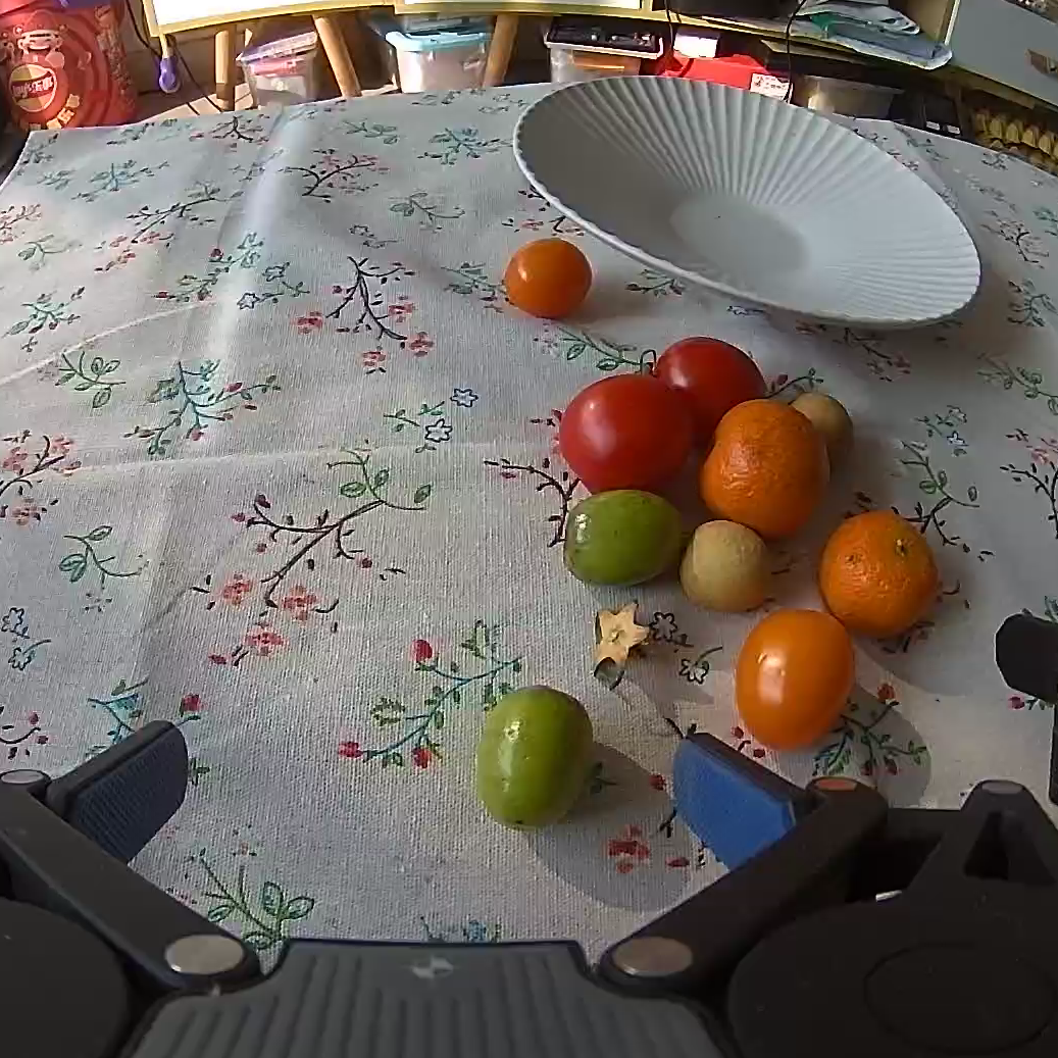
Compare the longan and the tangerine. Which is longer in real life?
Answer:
tangerine
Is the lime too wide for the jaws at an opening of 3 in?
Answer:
No
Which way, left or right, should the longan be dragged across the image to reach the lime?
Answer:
left
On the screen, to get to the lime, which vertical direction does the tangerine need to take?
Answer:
down
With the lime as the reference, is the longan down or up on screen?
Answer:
up
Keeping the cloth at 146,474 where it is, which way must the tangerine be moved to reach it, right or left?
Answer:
left
